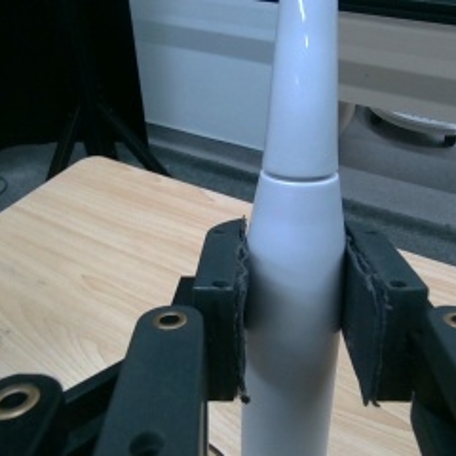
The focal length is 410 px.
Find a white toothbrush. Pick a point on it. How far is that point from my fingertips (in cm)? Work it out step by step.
Where the fingertips would meet: at (288, 251), depth: about 11.2 cm
White toothbrush: at (297, 285), depth: about 8.8 cm
Forward = object depth - fingertip depth = 8.8 - 11.2 = -2.4 cm
Right of the fingertips: about 0.0 cm
Down from the fingertips: about 0.6 cm
Straight-line distance = sqrt(forward^2 + right^2 + down^2) = sqrt((-2.4)^2 + 0.0^2 + 0.6^2) = 2.5 cm
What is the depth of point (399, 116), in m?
1.650
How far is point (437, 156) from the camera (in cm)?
161.7
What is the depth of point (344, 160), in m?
1.597
